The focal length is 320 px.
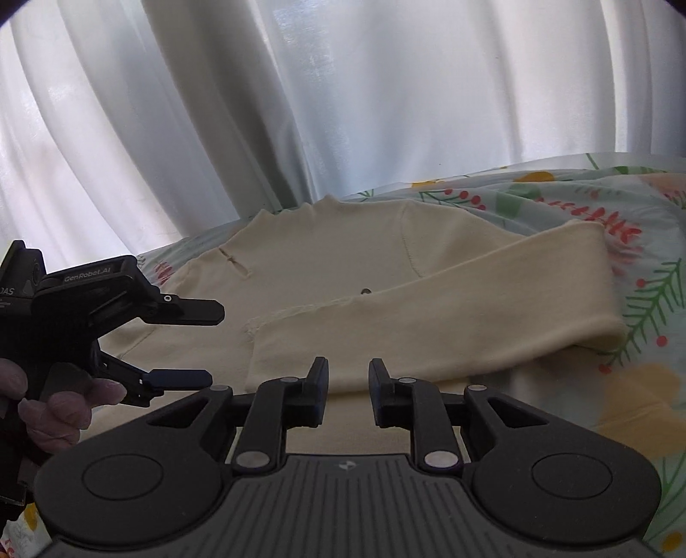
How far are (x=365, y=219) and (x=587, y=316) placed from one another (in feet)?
0.892

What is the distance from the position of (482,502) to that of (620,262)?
0.274m

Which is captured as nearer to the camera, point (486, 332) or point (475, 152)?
point (486, 332)

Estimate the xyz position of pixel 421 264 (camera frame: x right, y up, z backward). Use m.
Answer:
(0.067, 0.024, -0.285)

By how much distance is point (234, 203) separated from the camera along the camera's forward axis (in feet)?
1.733

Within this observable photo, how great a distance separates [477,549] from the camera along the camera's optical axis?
33mm

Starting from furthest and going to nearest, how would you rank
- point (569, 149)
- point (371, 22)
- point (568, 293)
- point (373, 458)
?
point (569, 149) > point (371, 22) > point (568, 293) > point (373, 458)

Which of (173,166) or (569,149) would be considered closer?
(569,149)

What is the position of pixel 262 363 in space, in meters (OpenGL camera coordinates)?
(-0.072, -0.061, -0.258)

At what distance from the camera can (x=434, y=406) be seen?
79 millimetres

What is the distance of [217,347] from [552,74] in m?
0.544

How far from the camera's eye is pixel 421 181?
1.609 feet

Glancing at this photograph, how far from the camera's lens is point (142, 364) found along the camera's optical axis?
0.312m

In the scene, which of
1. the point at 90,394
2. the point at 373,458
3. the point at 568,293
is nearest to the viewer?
the point at 373,458

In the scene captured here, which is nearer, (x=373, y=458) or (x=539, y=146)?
(x=373, y=458)

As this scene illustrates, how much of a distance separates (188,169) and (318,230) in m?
0.310

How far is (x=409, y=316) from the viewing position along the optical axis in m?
0.242

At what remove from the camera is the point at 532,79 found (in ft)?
1.046

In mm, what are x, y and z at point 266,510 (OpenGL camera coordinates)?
(-13, -36, -43)

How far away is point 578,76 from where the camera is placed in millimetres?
283

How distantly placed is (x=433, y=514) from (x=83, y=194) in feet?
2.808

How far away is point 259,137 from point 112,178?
1.254 ft

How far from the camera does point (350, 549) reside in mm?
35
